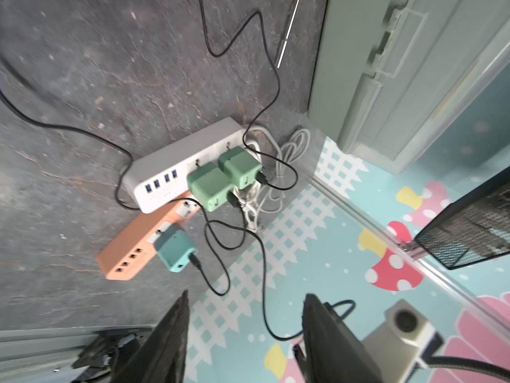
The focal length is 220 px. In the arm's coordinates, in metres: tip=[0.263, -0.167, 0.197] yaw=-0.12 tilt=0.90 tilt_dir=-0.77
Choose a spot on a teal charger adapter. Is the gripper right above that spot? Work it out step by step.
Teal charger adapter: at (175, 246)
Going straight down, the gripper lands at: (78, 113)
Error right in the image: about 0.001 m
Error up in the image: about -0.165 m
Image right, in the arm's axes = (cos(yaw), sin(yaw)) = (cos(-0.12), sin(-0.12)) = (0.993, -0.120)
Image up, in the arm's axes = (-sin(yaw), cos(yaw)) = (0.120, 0.993)
Move = error right * image right + error up * image up = 0.001 * (0.993, -0.120) + (-0.165) * (0.120, 0.993) = (-0.019, -0.164) m
New position = tip + move = (0.263, -0.167) + (-0.019, -0.164) = (0.244, -0.331) m
Length of the move = sqrt((-0.019)^2 + (-0.164)^2) = 0.165 m
Lined up (within 0.02 m)? 0.165 >= 0.02, so no
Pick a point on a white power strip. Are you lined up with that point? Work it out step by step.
White power strip: at (155, 177)
Going straight down, the gripper lands at: (78, 113)
Error right in the image: about 0.024 m
Error up in the image: about -0.073 m
Image right, in the arm's axes = (cos(yaw), sin(yaw)) = (cos(-0.12), sin(-0.12)) = (0.993, -0.120)
Image up, in the arm's axes = (-sin(yaw), cos(yaw)) = (0.120, 0.993)
Move = error right * image right + error up * image up = 0.024 * (0.993, -0.120) + (-0.073) * (0.120, 0.993) = (0.015, -0.075) m
New position = tip + move = (0.263, -0.167) + (0.015, -0.075) = (0.278, -0.242) m
Length of the move = sqrt(0.015^2 + (-0.075)^2) = 0.076 m
Lined up (within 0.02 m)? 0.076 >= 0.02, so no
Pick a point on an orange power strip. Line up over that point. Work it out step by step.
Orange power strip: at (123, 258)
Going straight down, the gripper lands at: (78, 113)
Error right in the image: about -0.053 m (as if seen from straight overhead; perspective puts the point's pixel right of the landing spot)
Error up in the image: about -0.159 m
Image right, in the arm's axes = (cos(yaw), sin(yaw)) = (cos(-0.12), sin(-0.12)) = (0.993, -0.120)
Image up, in the arm's axes = (-sin(yaw), cos(yaw)) = (0.120, 0.993)
Move = error right * image right + error up * image up = -0.053 * (0.993, -0.120) + (-0.159) * (0.120, 0.993) = (-0.072, -0.152) m
New position = tip + move = (0.263, -0.167) + (-0.072, -0.152) = (0.191, -0.319) m
Length of the move = sqrt((-0.072)^2 + (-0.152)^2) = 0.168 m
Already lined up (within 0.02 m)? 0.168 >= 0.02, so no
